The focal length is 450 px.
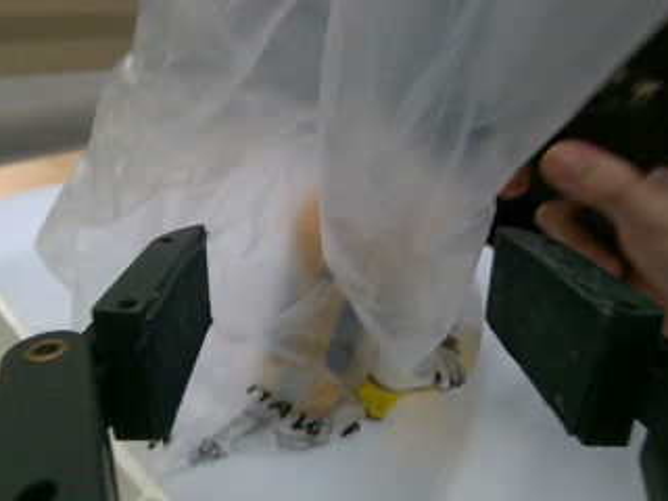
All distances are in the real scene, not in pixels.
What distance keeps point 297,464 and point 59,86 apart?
2.275 m

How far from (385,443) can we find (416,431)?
2.5cm

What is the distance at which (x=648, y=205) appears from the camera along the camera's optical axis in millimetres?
236

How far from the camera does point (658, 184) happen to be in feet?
0.773

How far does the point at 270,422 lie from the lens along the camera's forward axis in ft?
0.852

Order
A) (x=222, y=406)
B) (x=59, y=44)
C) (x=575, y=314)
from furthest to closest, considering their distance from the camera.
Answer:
(x=59, y=44), (x=222, y=406), (x=575, y=314)

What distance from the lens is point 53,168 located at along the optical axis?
1.442ft

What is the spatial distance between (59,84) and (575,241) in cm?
232.0

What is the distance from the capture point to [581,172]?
0.748 ft

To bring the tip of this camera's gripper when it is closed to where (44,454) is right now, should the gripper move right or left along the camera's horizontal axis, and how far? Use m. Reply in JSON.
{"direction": "left", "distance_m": 0.035}

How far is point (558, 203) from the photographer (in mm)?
282

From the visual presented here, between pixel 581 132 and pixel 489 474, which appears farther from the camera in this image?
pixel 489 474

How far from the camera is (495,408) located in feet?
1.041

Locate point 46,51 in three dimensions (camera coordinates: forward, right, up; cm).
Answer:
(135.1, -89.8, 62.4)

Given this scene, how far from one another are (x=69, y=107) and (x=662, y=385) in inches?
87.68

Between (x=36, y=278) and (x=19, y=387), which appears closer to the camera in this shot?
(x=19, y=387)

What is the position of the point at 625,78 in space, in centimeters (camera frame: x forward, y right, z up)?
(21.7, 13.4, 8.0)

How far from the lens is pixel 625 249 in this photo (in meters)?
0.261

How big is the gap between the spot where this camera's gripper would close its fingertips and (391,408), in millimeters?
210

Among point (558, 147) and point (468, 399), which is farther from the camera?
point (468, 399)

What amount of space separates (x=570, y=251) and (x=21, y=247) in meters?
0.362

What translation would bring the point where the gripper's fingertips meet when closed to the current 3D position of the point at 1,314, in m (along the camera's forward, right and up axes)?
(0.075, -0.147, -0.026)

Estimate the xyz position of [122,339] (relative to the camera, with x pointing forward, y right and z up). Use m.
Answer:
(0.068, -0.033, -0.014)

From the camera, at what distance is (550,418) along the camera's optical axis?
322mm

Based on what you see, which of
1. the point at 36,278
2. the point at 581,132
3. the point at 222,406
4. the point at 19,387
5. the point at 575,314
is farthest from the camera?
the point at 36,278

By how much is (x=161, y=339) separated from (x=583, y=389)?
71 mm

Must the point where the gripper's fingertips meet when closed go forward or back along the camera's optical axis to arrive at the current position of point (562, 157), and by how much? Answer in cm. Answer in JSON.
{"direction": "forward", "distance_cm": 11.8}
